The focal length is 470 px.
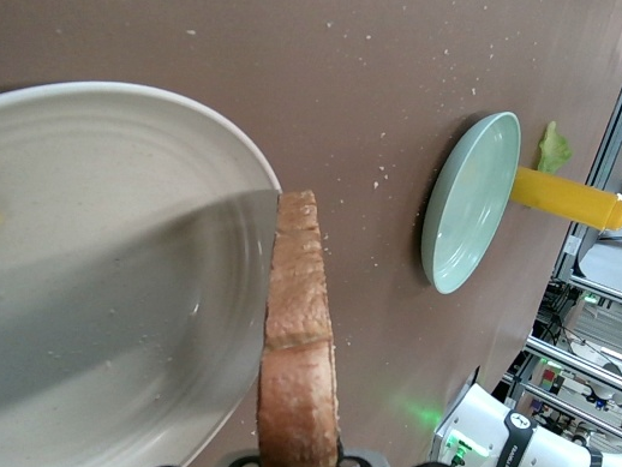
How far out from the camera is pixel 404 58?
0.331m

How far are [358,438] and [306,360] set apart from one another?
481 mm

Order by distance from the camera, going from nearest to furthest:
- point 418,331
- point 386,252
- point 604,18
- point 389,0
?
point 389,0 < point 386,252 < point 418,331 < point 604,18

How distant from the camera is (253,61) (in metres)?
0.229

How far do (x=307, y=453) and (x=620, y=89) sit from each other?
145.7cm

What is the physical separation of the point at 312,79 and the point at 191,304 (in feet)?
0.458

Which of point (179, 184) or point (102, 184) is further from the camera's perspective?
point (179, 184)

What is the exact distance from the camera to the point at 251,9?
21.8 cm

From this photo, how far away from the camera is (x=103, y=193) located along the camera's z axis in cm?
18.7

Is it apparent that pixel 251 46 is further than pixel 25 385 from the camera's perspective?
Yes

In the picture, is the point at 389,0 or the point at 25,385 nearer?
the point at 25,385

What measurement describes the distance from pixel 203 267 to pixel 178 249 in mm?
19

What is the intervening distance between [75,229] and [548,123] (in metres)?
0.730

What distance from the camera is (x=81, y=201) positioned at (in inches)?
7.14

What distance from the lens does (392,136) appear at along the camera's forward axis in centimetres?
35.4

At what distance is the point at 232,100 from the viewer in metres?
0.226

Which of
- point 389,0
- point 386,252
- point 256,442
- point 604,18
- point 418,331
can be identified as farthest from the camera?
point 604,18

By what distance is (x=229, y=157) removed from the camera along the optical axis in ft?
0.709

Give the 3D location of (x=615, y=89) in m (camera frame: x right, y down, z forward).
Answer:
(0.777, -0.368, 1.156)

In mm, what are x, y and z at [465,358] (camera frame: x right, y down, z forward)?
(292, 237, 855)

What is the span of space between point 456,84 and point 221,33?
267 mm

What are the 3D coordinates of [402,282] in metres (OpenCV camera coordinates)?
(0.095, 0.051, 0.473)

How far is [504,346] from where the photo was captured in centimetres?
119.1
